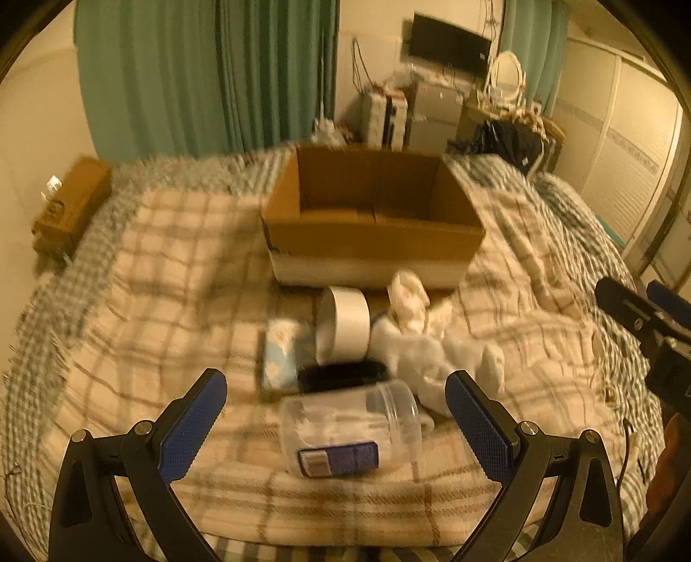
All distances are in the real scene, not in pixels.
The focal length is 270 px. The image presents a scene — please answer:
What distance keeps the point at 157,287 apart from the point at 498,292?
444mm

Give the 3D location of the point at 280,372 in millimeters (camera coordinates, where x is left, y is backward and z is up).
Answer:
(51, -233, -70)

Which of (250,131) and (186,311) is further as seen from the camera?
(250,131)

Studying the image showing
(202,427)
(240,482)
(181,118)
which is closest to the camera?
(202,427)

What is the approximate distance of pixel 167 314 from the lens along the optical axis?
11.14 inches

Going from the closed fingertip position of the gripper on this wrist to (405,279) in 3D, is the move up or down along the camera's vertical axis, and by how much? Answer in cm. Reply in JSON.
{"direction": "up", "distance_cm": 5.0}

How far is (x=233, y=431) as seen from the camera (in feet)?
0.705

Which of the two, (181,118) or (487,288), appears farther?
(181,118)

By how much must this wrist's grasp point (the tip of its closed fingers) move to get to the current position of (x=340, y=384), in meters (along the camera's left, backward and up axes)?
(-0.004, -0.077, -0.037)

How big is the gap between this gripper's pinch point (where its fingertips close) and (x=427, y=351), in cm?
10.1

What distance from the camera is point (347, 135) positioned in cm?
170.7

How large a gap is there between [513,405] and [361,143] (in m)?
1.955

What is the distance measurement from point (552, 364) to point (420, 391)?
0.156 metres

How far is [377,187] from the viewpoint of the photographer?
1.241 ft

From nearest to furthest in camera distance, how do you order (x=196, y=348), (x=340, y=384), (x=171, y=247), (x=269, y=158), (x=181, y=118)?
(x=340, y=384) < (x=196, y=348) < (x=171, y=247) < (x=269, y=158) < (x=181, y=118)

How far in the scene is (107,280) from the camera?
0.270 meters

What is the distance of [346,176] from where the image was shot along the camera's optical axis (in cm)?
36.3

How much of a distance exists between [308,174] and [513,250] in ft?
1.112

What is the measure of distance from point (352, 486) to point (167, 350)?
0.241 m

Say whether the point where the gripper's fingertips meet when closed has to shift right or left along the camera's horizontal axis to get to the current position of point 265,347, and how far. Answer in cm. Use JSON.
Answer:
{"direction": "left", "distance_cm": 6.8}

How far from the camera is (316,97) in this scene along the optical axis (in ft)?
5.516

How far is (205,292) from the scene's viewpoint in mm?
311

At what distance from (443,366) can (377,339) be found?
0.061 m

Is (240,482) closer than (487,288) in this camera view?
Yes

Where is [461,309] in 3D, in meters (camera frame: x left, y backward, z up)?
(-0.148, -0.292, -0.016)

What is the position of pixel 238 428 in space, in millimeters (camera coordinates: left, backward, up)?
(92, -217, -124)

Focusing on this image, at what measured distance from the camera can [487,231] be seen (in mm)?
363
